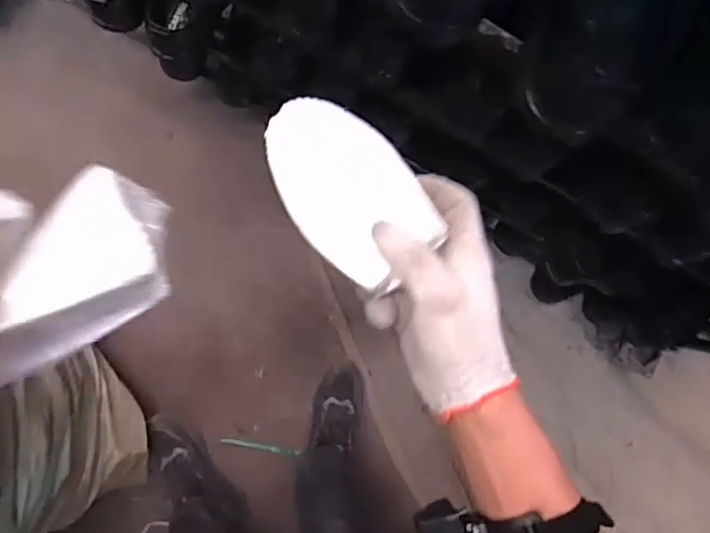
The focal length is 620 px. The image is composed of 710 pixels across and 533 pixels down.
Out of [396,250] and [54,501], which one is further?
[54,501]

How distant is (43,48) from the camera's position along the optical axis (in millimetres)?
1221

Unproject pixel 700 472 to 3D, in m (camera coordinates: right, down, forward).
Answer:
(0.986, 0.587, 1.751)

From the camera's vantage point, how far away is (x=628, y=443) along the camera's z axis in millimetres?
1499

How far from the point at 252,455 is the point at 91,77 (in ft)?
2.792

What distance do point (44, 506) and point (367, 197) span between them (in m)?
0.868

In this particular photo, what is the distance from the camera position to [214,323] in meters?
1.300

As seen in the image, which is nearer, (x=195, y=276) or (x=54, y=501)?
(x=54, y=501)

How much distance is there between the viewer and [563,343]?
4.890 ft

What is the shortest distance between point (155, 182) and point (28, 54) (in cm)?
34.1

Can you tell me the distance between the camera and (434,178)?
0.443 meters

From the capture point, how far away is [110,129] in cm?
127.6

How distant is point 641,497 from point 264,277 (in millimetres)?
1083

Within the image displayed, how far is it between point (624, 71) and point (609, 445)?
50.74 inches

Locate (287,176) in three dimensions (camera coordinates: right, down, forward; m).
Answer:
(-0.046, -0.062, 0.421)

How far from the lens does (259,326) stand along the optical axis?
1.312m

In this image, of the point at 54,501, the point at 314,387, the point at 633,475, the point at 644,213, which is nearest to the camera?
the point at 644,213

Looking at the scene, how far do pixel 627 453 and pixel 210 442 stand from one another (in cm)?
99.9

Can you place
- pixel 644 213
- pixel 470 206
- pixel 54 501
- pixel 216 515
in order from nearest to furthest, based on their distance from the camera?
pixel 470 206 → pixel 644 213 → pixel 54 501 → pixel 216 515

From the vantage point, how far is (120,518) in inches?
60.30

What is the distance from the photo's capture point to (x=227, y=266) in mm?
1278

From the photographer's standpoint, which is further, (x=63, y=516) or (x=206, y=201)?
(x=206, y=201)

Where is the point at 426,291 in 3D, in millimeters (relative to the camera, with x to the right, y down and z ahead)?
(45, 15, 385)
